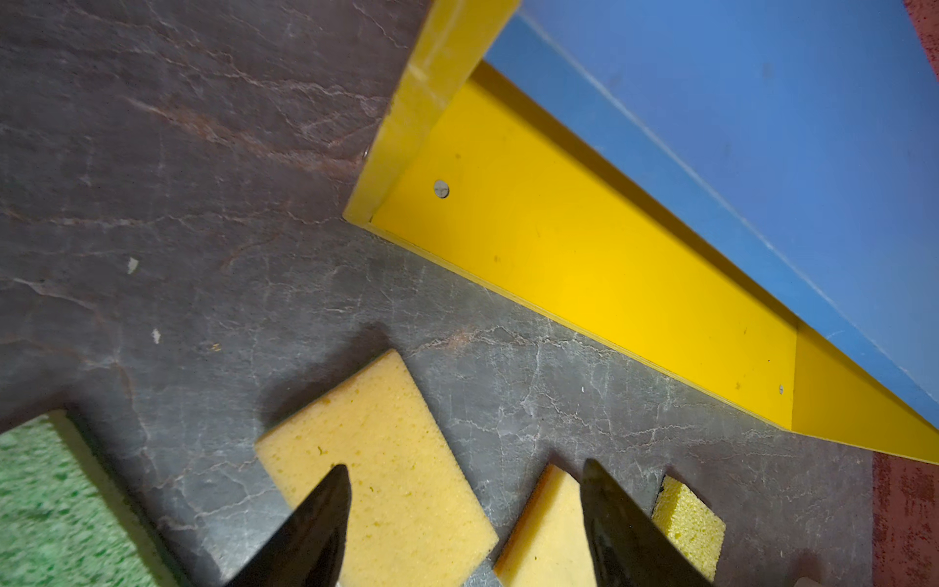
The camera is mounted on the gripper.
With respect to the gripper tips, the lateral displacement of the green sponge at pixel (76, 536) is 14 cm left.
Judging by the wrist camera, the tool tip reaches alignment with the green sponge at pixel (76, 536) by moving down.
